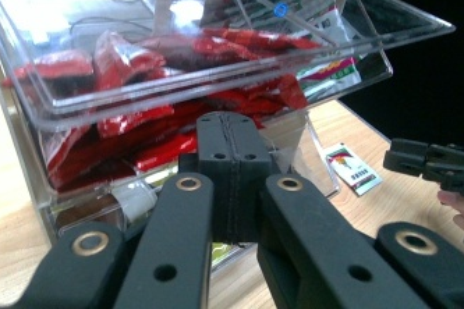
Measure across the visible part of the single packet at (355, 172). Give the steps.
Real span ≈ 8.3 cm
Edge pixels: (330, 148), (371, 188)
Span in pixels = √((371 − 330)² + (188 − 148)²) = 57 px
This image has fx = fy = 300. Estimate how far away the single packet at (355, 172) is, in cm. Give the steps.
Depth = focal length × real span ÷ span in pixels = 300 × 8.3 ÷ 57 = 43.7 cm
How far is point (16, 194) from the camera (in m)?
0.314
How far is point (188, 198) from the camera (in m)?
0.072
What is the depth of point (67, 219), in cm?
20.4
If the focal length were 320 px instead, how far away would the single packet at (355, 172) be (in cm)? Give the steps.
Depth = focal length × real span ÷ span in pixels = 320 × 8.3 ÷ 57 = 46.6 cm
